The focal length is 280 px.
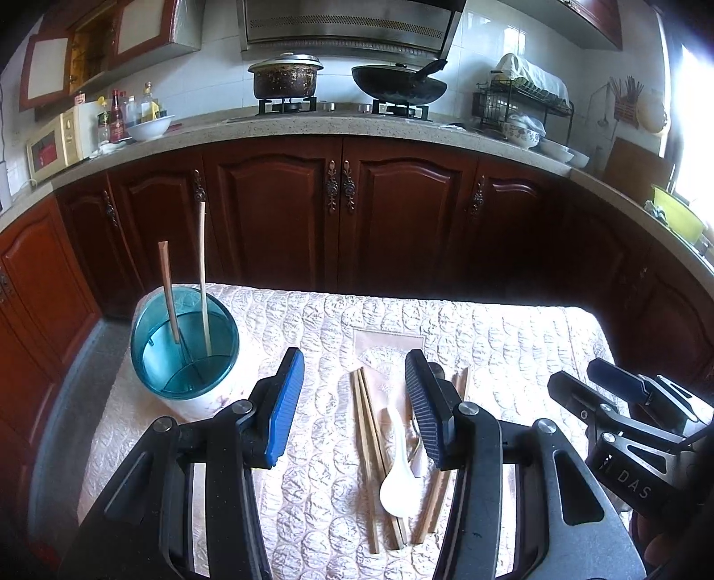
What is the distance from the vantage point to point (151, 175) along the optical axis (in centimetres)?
62.4

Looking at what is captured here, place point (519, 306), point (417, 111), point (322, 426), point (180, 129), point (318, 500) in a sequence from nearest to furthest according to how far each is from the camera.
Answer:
1. point (318, 500)
2. point (322, 426)
3. point (519, 306)
4. point (180, 129)
5. point (417, 111)

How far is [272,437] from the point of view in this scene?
0.241 ft

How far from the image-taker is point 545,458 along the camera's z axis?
5.3 cm

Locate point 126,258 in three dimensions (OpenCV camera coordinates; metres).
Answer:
(-0.870, -0.127, 0.786)

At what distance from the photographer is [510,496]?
21.4 centimetres

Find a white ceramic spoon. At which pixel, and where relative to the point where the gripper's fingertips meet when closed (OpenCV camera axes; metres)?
(399,473), offset (0.049, 0.157, 0.113)

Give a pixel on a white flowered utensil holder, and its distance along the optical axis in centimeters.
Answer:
[183, 357], 26.5 centimeters

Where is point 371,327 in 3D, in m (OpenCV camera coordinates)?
(0.026, 0.049, 0.385)

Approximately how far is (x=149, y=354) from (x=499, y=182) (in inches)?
37.07

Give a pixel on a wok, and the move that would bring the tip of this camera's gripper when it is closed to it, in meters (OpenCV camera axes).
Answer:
(399, 87), offset (0.145, -0.676, 0.551)

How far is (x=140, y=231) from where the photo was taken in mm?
732

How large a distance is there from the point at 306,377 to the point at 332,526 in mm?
197

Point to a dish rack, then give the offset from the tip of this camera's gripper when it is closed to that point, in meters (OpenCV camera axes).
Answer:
(522, 98), offset (0.770, -0.914, 0.704)

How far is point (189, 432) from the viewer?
0.069 meters

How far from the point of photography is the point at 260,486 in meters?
0.229

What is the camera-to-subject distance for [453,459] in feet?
0.222

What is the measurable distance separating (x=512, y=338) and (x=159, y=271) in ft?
3.577

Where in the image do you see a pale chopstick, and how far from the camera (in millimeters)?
(203, 277), 262 millimeters

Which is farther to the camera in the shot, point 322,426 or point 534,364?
point 534,364

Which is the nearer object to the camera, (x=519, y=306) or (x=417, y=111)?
(x=519, y=306)

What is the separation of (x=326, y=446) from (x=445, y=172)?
29.25 inches

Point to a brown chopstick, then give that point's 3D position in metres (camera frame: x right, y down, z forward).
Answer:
[168, 290], at (-0.198, -0.001, 0.247)
